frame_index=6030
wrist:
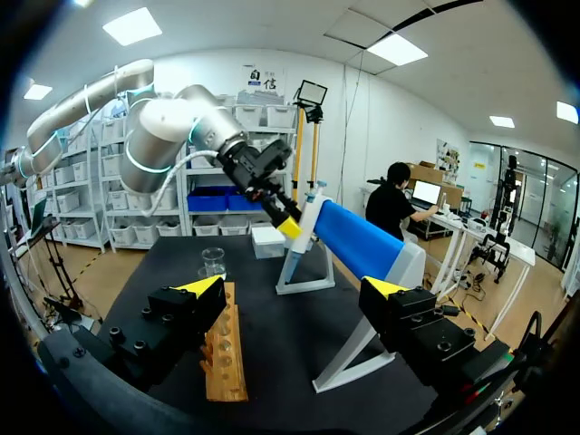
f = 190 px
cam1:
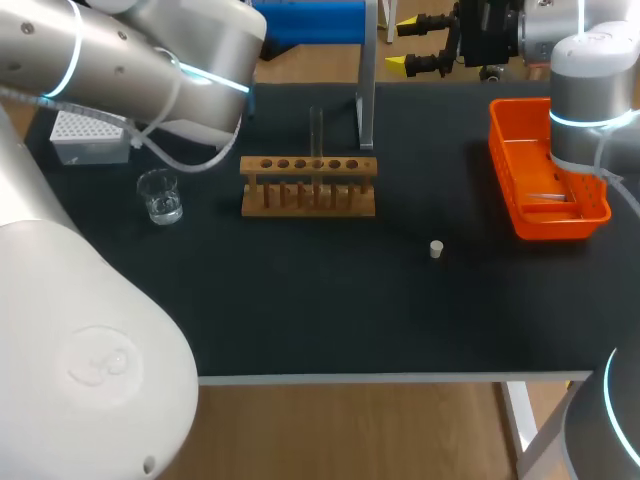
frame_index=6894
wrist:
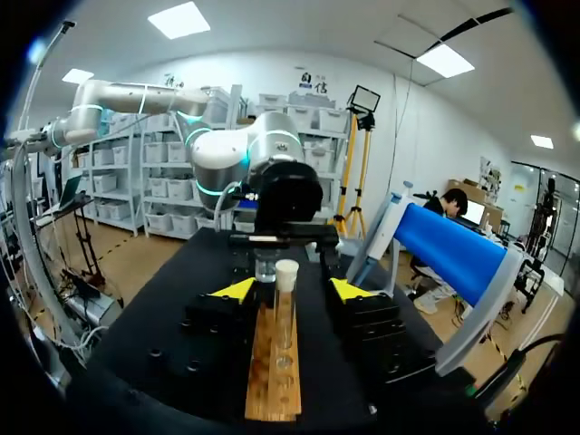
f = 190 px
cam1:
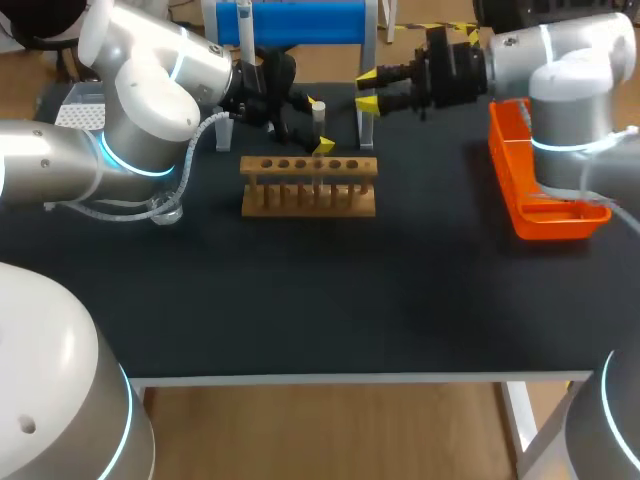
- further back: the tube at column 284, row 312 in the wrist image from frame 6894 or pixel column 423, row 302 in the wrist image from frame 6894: pixel column 423, row 302 in the wrist image from frame 6894
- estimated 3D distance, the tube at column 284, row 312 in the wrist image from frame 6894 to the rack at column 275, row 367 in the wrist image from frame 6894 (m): 0.08
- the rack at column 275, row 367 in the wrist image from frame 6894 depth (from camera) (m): 0.17
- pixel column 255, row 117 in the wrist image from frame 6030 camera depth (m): 1.72
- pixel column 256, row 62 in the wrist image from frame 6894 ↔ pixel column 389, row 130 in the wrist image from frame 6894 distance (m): 2.02
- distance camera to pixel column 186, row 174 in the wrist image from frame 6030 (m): 1.66
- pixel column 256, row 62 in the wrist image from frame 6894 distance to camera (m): 1.93
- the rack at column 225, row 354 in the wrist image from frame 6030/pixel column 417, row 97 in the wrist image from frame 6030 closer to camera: rack at column 225, row 354 in the wrist image from frame 6030
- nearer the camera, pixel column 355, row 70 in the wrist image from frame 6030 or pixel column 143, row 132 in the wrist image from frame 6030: pixel column 143, row 132 in the wrist image from frame 6030
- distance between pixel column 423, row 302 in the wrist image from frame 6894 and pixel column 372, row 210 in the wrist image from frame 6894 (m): 1.50
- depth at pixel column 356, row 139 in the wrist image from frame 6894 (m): 2.22
